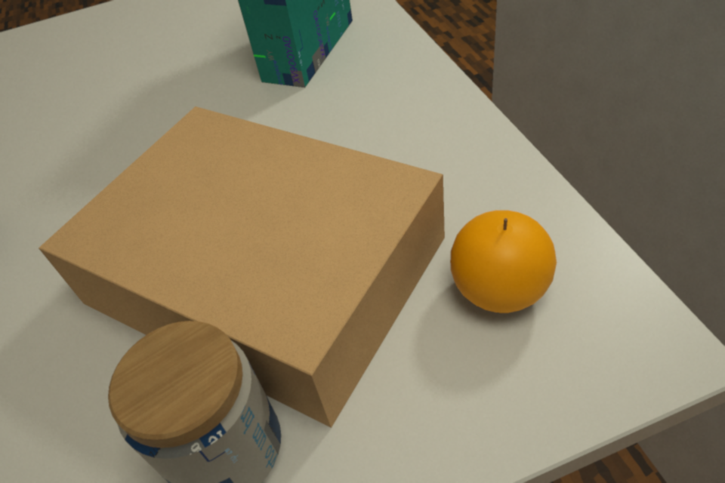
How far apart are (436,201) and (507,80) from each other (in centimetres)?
89.1

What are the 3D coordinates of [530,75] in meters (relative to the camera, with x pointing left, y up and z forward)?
(-0.331, 0.327, 1.173)

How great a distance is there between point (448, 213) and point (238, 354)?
25.9 centimetres

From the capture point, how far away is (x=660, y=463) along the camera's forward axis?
1.224 metres

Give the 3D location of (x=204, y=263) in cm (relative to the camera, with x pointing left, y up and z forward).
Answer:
(11.6, -1.6, 43.5)

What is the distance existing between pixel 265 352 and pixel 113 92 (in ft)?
1.699

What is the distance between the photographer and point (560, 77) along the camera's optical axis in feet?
3.529

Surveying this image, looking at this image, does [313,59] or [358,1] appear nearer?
[313,59]

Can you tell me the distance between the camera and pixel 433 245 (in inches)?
19.73

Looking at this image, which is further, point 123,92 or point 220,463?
point 123,92

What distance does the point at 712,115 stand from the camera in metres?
0.776

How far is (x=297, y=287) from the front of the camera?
0.410 metres

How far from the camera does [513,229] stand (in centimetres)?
42.7

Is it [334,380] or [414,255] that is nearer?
[334,380]

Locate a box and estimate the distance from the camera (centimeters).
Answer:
(260, 249), 43.7 centimeters

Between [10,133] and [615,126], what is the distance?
2.886 feet

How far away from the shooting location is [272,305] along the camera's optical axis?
0.402 m

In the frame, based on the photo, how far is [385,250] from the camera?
422 millimetres
